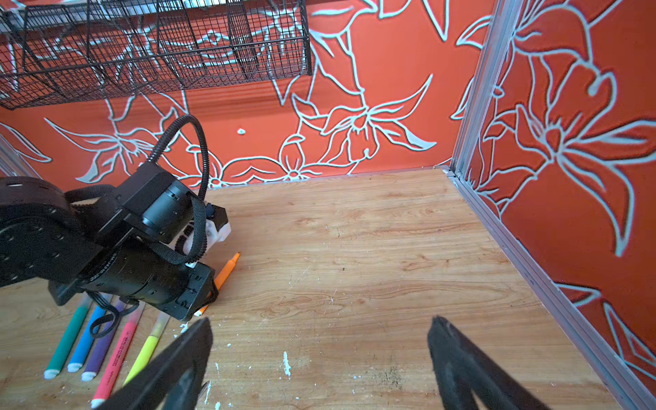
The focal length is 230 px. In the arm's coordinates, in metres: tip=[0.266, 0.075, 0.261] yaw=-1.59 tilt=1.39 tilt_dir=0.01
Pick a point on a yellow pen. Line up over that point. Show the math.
Yellow pen: pixel (147, 351)
Spot straight below the gripper: below the picture
Offset right in the picture ≈ -0.280 m
Offset up in the picture ≈ 0.097 m
Picture right, in the arm's axes = (cos(yaw), sin(yaw)) = (cos(-1.59), sin(-1.59)) = (-0.019, -1.000)
Picture up, in the arm's axes = (-sin(yaw), cos(yaw)) = (1.000, -0.019)
Move = offset right × picture right + offset up × picture up = -0.280 × (-0.019, -1.000) + 0.097 × (1.000, -0.019) = (0.102, 0.278) m
Target = tip + move = (0.266, 0.075) + (0.102, 0.278) = (0.368, 0.353) m
Length of the move = √(0.102² + 0.278²) = 0.296 m
Lined up to begin with (within 0.02 m)? 0.296 ≥ 0.02, so no
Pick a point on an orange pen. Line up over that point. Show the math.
Orange pen: pixel (226, 271)
Spot straight below the gripper: below the picture
Offset right in the picture ≈ -0.202 m
Offset up in the picture ≈ 0.219 m
Picture right, in the arm's axes = (cos(yaw), sin(yaw)) = (cos(-1.59), sin(-1.59)) = (-0.019, -1.000)
Picture up, in the arm's axes = (-sin(yaw), cos(yaw)) = (1.000, -0.019)
Move = offset right × picture right + offset up × picture up = -0.202 × (-0.019, -1.000) + 0.219 × (1.000, -0.019) = (0.223, 0.198) m
Target = tip + move = (0.266, 0.075) + (0.223, 0.198) = (0.489, 0.273) m
Length of the move = √(0.223² + 0.198²) = 0.298 m
Lined up to begin with (within 0.02 m)? 0.298 ≥ 0.02, so no
